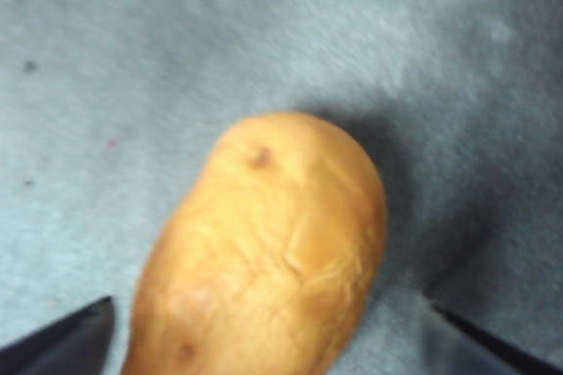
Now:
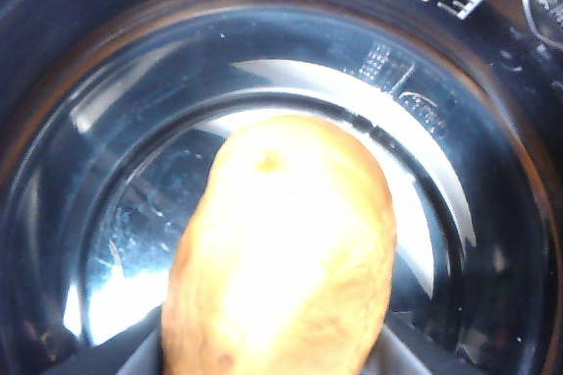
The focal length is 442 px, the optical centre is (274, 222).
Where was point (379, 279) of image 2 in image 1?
moved
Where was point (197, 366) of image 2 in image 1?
moved
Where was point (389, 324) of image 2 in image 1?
on the gripper
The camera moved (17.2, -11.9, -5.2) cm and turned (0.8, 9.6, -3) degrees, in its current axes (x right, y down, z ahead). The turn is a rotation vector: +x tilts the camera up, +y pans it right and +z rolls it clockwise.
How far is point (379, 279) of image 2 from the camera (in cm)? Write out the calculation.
In image 1: it moved, so can't triangulate
Depth ≈ 9.2 cm
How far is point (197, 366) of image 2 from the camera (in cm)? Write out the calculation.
In image 1: it moved, so can't triangulate
Depth ≈ 8.6 cm
